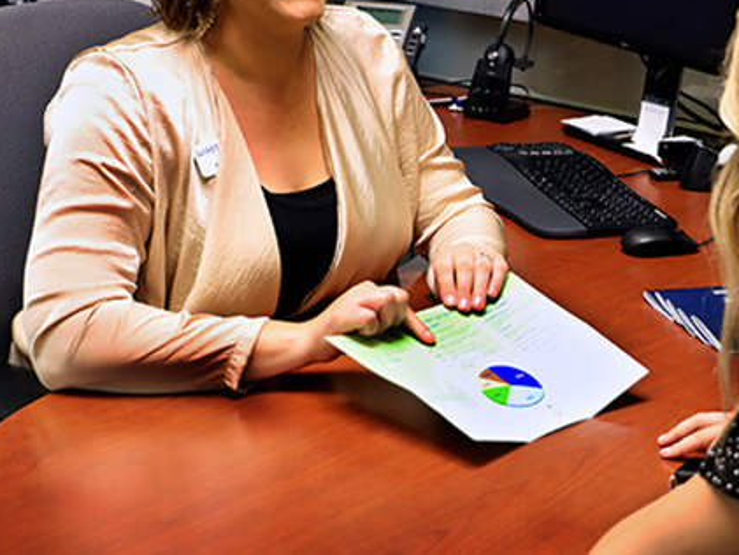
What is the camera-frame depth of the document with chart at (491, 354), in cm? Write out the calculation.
Edges: (328, 340), (648, 371)
True size across the view ~ 36.5 cm
Apparent size = sqrt((648 - 328)**2 + (371 - 340)**2) = 321 px
Focal length ~ 1200 px
Distance from the camera = focal length * true size / apparent size = 1200 * 36.5 / 321 = 136.4 cm
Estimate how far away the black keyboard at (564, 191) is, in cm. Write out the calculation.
Edges: (453, 149), (676, 225)
True size across the view ~ 39.5 cm
Apparent size = sqrt((676 - 453)**2 + (225 - 149)**2) = 236 px
Distance from the camera = focal length * true size / apparent size = 1200 * 39.5 / 236 = 200.8 cm
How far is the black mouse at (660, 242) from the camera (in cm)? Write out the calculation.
Edges: (621, 246), (699, 243)
True size across the view ~ 11.8 cm
Apparent size = sqrt((699 - 621)**2 + (246 - 243)**2) = 78 px
Distance from the camera = focal length * true size / apparent size = 1200 * 11.8 / 78 = 181.5 cm
